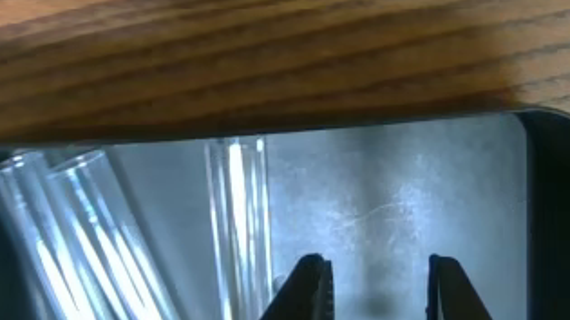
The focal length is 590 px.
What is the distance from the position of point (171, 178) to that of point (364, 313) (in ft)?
0.255

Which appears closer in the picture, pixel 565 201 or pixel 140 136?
pixel 565 201

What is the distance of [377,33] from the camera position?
17.8cm

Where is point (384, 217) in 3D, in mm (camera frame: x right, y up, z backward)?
(33, -19, -192)

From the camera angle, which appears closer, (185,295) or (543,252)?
(543,252)

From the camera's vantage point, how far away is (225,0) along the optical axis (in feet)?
0.590

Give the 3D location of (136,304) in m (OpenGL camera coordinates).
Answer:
(-0.047, -0.047, -0.208)

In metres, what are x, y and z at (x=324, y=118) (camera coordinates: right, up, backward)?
(0.013, 0.013, -0.186)

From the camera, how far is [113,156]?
7.62 inches

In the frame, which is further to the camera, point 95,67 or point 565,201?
point 95,67

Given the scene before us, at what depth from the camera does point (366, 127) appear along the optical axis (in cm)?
18.3

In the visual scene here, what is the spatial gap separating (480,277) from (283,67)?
3.74 inches

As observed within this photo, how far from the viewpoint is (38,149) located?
0.604 feet

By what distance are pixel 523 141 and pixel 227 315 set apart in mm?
113

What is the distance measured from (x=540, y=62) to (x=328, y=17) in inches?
2.66

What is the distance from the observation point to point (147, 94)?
19.1cm

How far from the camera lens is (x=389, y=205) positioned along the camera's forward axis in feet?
0.625

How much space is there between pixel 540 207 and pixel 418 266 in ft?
0.145

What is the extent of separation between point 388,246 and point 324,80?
0.059 meters

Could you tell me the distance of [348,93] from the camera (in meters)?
0.183

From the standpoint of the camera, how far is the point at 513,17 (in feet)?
0.563
